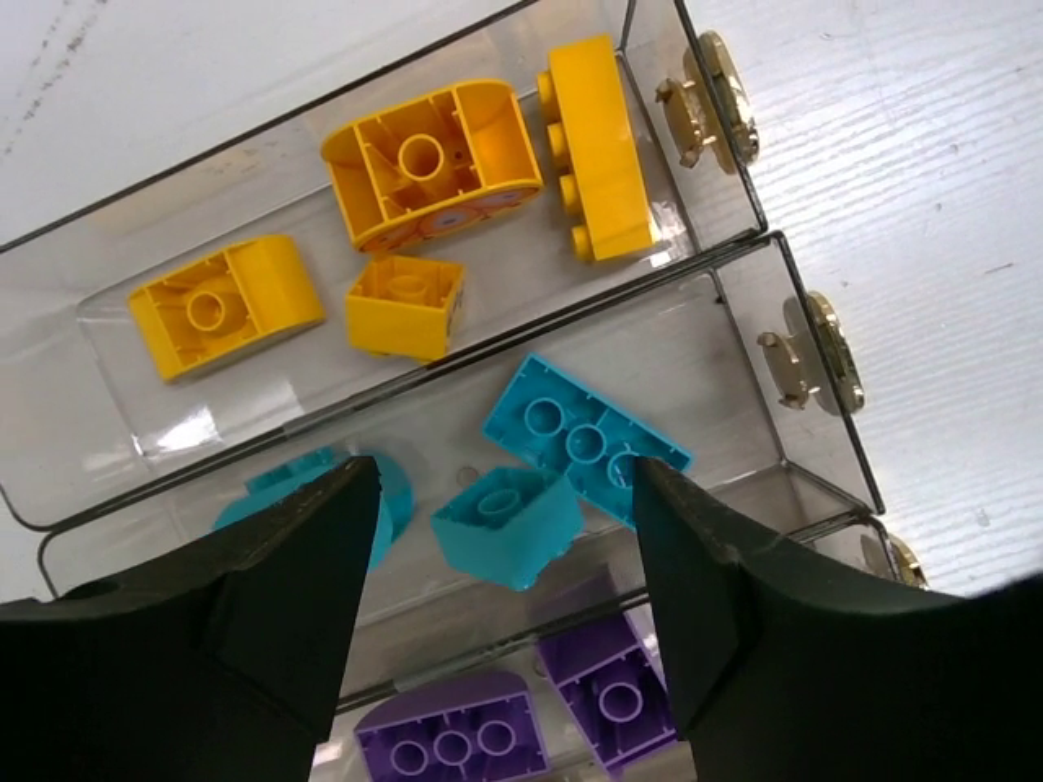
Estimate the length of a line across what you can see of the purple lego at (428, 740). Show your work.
Real span ≈ 6.1 cm
Edge pixels: (364, 754), (533, 719)
Span in pixels = √((533 − 364)² + (754 − 719)²) = 173 px
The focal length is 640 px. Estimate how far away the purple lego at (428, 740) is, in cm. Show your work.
Distance from the camera = focal length × real span ÷ span in pixels = 640 × 6.1 ÷ 173 = 22.6 cm
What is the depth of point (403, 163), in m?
0.184
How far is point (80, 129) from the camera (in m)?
0.230
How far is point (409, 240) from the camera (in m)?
0.210
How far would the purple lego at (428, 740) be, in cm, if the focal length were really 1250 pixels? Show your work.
Distance from the camera = focal length × real span ÷ span in pixels = 1250 × 6.1 ÷ 173 = 44.1 cm
